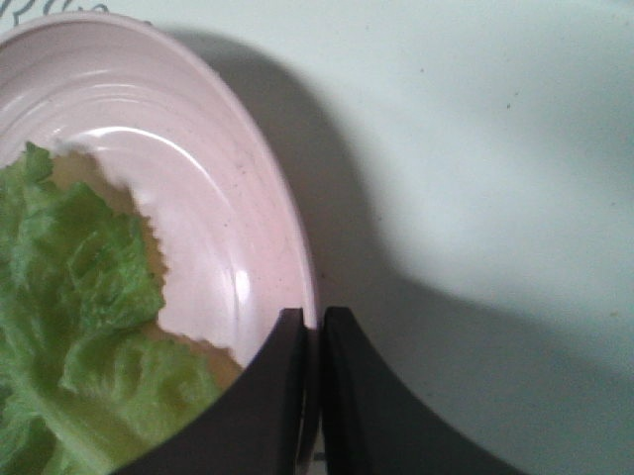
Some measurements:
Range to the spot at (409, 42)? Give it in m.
Around 0.151m.

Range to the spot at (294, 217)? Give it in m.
Around 0.137m.

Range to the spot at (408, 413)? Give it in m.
Around 0.075m.

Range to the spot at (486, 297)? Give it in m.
Around 0.141m.

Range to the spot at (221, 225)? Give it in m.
Around 0.162m.

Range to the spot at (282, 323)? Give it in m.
Around 0.107m.

